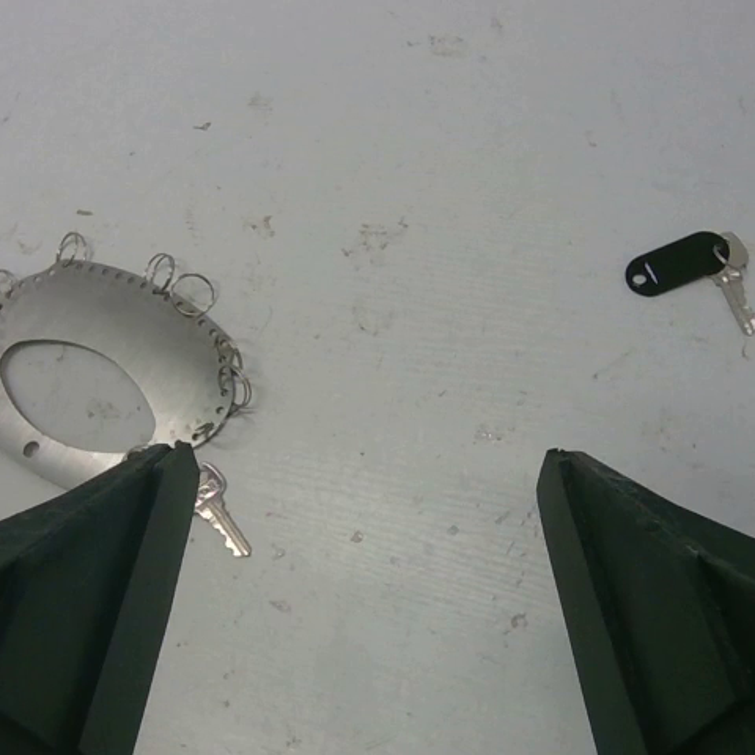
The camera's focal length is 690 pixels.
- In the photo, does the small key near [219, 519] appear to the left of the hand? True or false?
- true
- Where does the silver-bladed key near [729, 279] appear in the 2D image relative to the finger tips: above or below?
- above
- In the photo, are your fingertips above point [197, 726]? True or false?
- true
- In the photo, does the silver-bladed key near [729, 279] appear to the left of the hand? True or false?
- false
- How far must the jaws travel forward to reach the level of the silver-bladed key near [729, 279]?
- 157 millimeters
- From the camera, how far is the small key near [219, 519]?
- 322 millimeters
